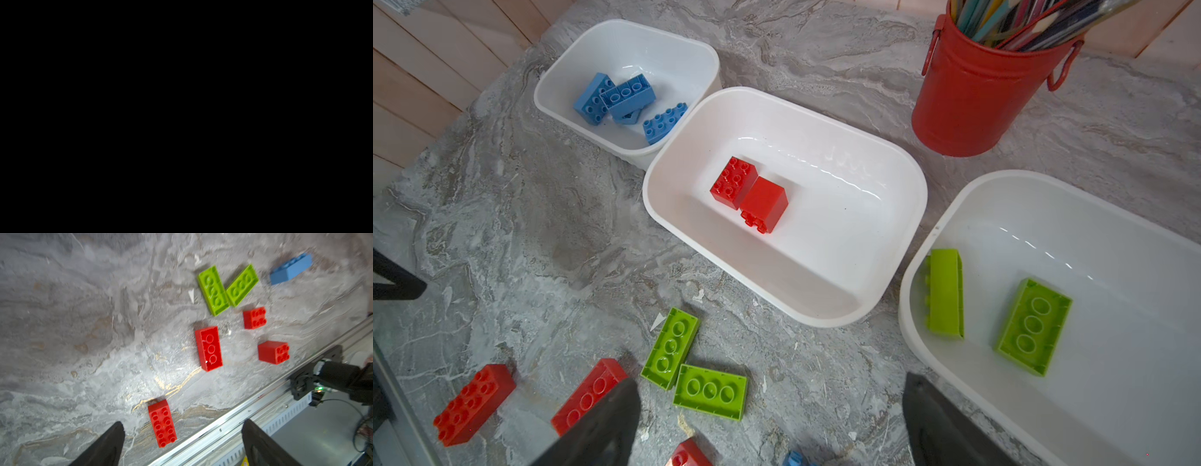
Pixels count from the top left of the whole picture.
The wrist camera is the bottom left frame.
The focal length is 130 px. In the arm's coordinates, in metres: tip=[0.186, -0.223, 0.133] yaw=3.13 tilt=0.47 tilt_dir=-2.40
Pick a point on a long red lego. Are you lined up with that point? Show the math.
Long red lego: at (161, 422)
Spot straight below the gripper: (157, 374)
Error right in the picture ~ 0.001 m
Error up in the picture ~ -0.066 m
Picture right, in the arm's axes = (cos(yaw), sin(yaw)) = (cos(3.13), sin(3.13)) = (-1.000, 0.012)
Picture up, in the arm's axes = (-sin(yaw), cos(yaw)) = (-0.012, -1.000)
Move = error right * picture right + error up * picture up = 0.001 * (-1.000, 0.012) + (-0.066) * (-0.012, -1.000) = (0.000, 0.066) m
New position = tip + move = (0.186, -0.223) + (0.000, 0.066) = (0.186, -0.157) m
Length of the move = sqrt(0.000**2 + 0.066**2) = 0.066 m
Lined up (within 0.02 m)? 0.066 >= 0.02, so no
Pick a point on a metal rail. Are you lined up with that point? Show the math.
Metal rail: at (232, 420)
Spot straight below the gripper: (157, 374)
Error right in the picture ~ 0.154 m
Error up in the picture ~ -0.112 m
Picture right, in the arm's axes = (cos(yaw), sin(yaw)) = (cos(3.13), sin(3.13)) = (-1.000, 0.012)
Picture up, in the arm's axes = (-sin(yaw), cos(yaw)) = (-0.012, -1.000)
Move = error right * picture right + error up * picture up = 0.154 * (-1.000, 0.012) + (-0.112) * (-0.012, -1.000) = (-0.153, 0.114) m
New position = tip + move = (0.186, -0.223) + (-0.153, 0.114) = (0.033, -0.109) m
Length of the move = sqrt((-0.153)**2 + 0.114**2) = 0.191 m
Lined up (within 0.02 m)? 0.191 >= 0.02, so no
